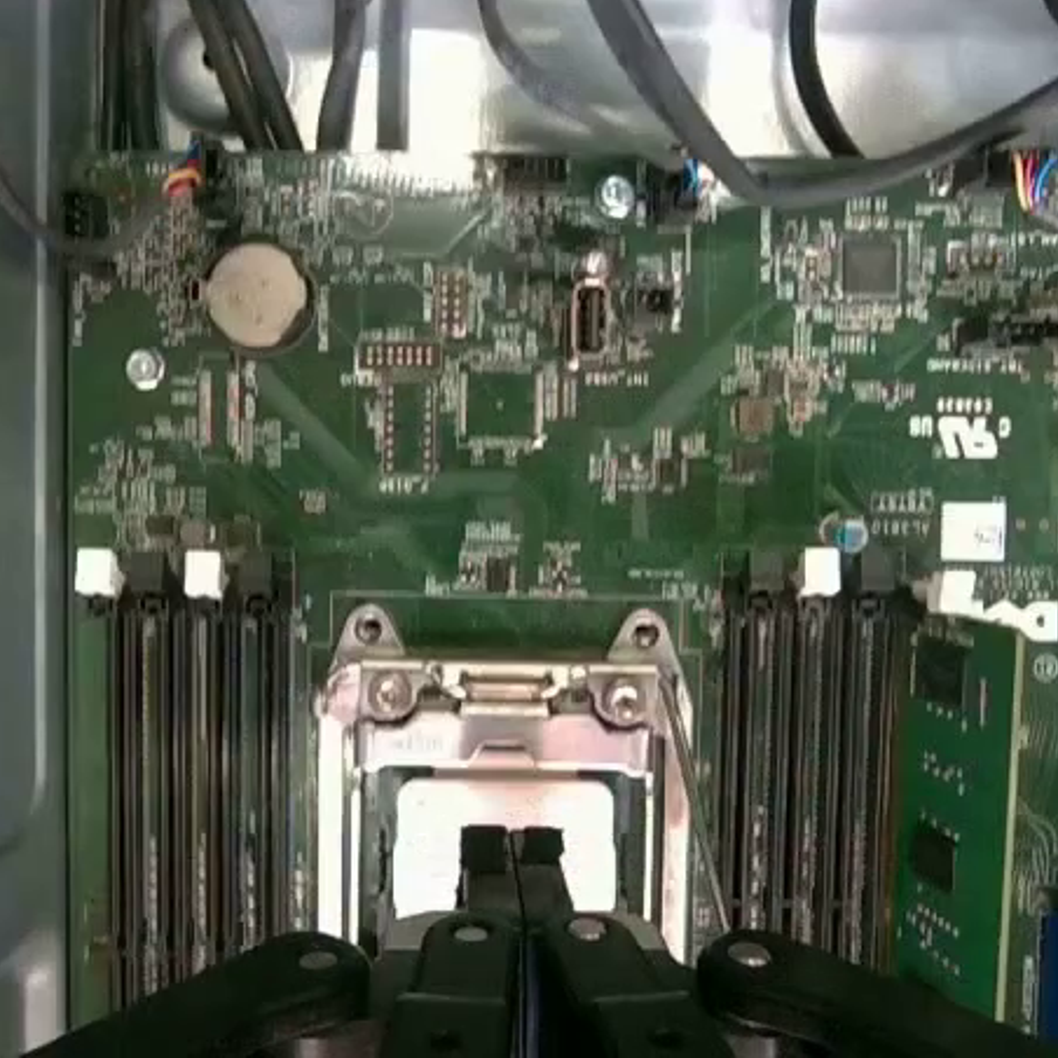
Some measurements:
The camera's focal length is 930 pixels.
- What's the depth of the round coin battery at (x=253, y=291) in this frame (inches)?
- 7.2 in
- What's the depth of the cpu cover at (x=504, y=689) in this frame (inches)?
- 7.2 in
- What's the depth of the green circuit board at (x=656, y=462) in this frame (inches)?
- 7.4 in
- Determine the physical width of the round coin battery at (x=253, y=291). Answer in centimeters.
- 2.0 cm
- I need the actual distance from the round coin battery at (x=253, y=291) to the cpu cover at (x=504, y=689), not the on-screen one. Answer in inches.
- 3.6 in
